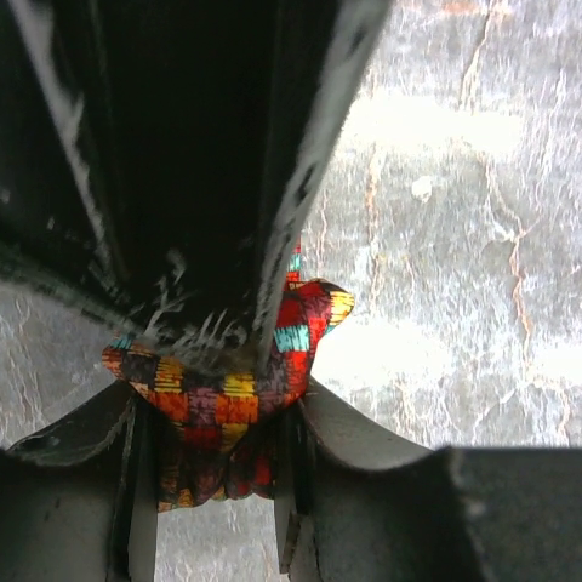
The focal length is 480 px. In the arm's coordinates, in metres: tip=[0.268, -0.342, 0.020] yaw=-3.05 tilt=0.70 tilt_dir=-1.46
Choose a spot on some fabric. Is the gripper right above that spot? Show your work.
Fabric: at (216, 451)
Where the gripper would land: (220, 352)
Offset right in the picture ~ 0.000 m
Offset up in the picture ~ -0.007 m
Picture right, in the arm's axes = (cos(yaw), sin(yaw)) = (cos(-3.05), sin(-3.05)) = (-0.996, -0.091)
Picture up, in the arm's axes = (-sin(yaw), cos(yaw)) = (0.091, -0.996)
Move = offset right * picture right + offset up * picture up = 0.000 * (-0.996, -0.091) + (-0.007) * (0.091, -0.996) = (-0.001, 0.007) m
Target = tip + move = (0.268, -0.342) + (-0.001, 0.007) = (0.267, -0.335) m
Length of the move = sqrt((-0.001)**2 + 0.007**2) = 0.007 m
Lined up (within 0.02 m)? 0.007 < 0.02, so yes
